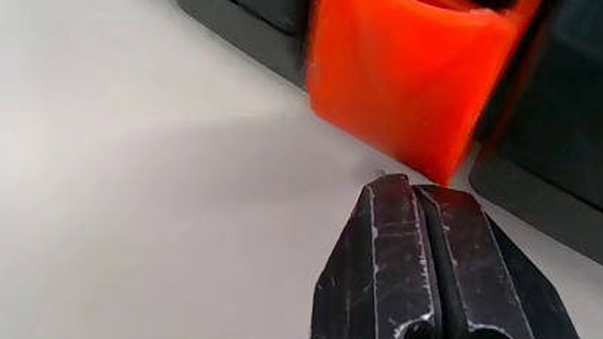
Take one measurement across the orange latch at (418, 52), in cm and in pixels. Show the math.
True span ≈ 2.7 cm
Opposite edges: (316, 1), (492, 89)
Apparent span = √((492 − 316)² + (89 − 1)²) = 197 px
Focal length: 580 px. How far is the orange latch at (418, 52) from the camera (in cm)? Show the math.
Distance from the camera = focal length × true span / apparent span = 580 × 2.7 / 197 = 7.9 cm
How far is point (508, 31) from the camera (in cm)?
6.7
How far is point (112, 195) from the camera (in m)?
0.117
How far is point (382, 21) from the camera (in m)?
0.073
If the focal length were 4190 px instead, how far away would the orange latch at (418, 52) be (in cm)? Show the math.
Distance from the camera = focal length × true span / apparent span = 4190 × 2.7 / 197 = 57.4 cm
